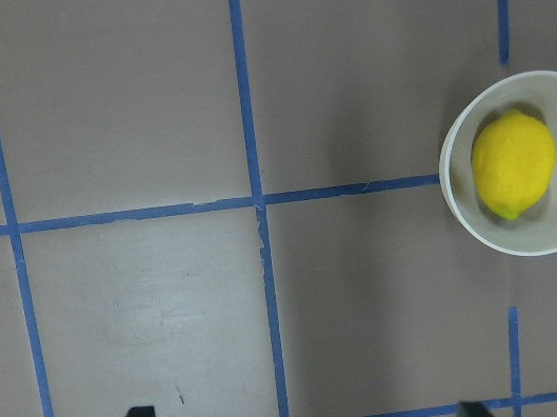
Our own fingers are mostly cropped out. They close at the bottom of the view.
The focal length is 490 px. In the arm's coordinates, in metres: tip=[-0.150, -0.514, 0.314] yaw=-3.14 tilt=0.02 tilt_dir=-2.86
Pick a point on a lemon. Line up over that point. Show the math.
Lemon: at (513, 152)
Where the gripper would land: (275, 262)
Error right in the image ≈ 0.200 m
Error up in the image ≈ 0.099 m
Image right, in the arm's axes = (cos(yaw), sin(yaw)) = (cos(-3.14), sin(-3.14)) = (-1.000, -0.002)
Image up, in the arm's axes = (-sin(yaw), cos(yaw)) = (0.002, -1.000)
Move = error right × image right + error up × image up = 0.200 × (-1.000, -0.002) + 0.099 × (0.002, -1.000) = (-0.200, -0.099) m
New position = tip + move = (-0.150, -0.514) + (-0.200, -0.099) = (-0.350, -0.613) m
Distance to move = √((-0.200)² + (-0.099)²) = 0.223 m
Lined up to begin with (within 0.02 m)? 0.223 ≥ 0.02, so no
